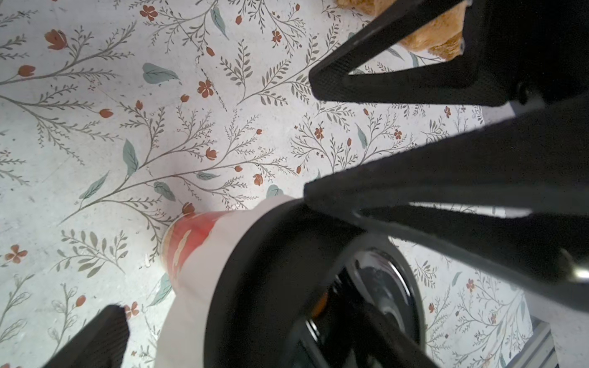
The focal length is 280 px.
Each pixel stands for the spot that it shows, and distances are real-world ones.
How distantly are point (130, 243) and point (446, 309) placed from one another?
1.328ft

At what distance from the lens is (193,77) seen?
235mm

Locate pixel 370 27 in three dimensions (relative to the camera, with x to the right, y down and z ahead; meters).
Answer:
(0.027, -0.055, 0.107)

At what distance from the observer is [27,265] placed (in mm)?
172

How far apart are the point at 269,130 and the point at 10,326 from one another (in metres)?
0.246

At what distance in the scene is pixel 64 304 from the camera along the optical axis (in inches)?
7.28

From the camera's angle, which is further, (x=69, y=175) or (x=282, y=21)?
(x=282, y=21)

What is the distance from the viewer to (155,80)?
217 mm

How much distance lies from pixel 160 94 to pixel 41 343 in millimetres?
194

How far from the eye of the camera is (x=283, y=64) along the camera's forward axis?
0.287 metres

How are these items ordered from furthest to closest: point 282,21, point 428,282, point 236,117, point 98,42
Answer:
point 428,282 → point 282,21 → point 236,117 → point 98,42

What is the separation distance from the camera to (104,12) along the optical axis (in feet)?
0.638

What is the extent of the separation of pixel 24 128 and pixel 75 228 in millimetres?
77

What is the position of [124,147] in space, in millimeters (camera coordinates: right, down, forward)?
(-138, -27, 205)

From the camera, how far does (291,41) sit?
0.293 metres

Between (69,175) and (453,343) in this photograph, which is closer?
(69,175)

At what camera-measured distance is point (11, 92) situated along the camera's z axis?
16.3cm
